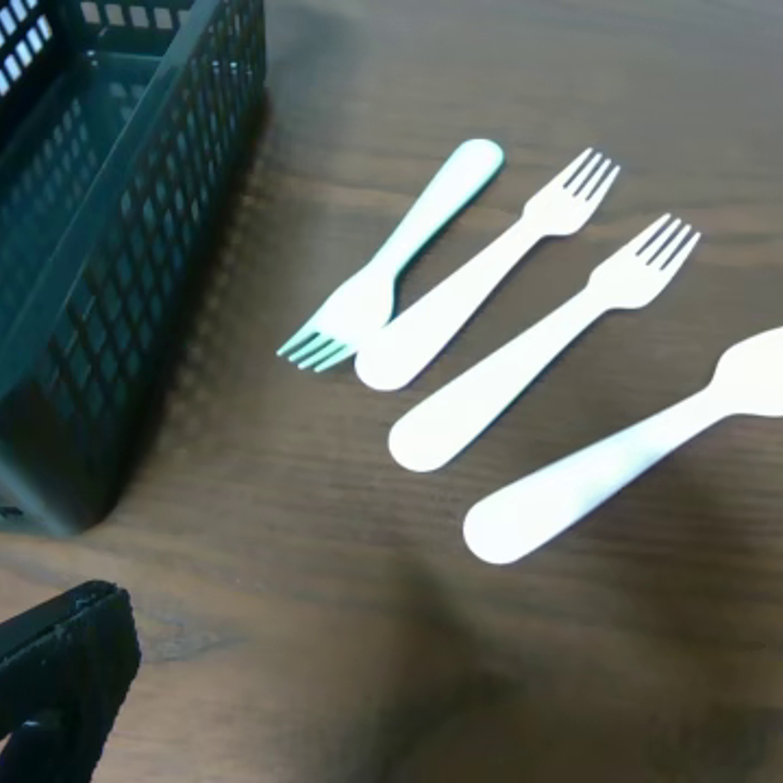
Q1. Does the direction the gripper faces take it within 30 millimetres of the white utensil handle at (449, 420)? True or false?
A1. False

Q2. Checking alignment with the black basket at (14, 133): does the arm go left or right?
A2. Left

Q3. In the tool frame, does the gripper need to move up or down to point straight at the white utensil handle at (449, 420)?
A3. Down

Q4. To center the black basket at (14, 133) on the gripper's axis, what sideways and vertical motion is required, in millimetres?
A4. 202 millimetres to the left, 45 millimetres up

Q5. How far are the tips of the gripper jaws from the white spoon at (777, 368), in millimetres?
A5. Approximately 217 millimetres

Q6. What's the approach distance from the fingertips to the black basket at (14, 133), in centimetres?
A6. Approximately 26.1 centimetres

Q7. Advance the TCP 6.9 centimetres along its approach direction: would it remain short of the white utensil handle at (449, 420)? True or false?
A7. True

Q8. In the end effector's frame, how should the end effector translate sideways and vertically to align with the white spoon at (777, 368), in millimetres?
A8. 120 millimetres to the right, 34 millimetres down

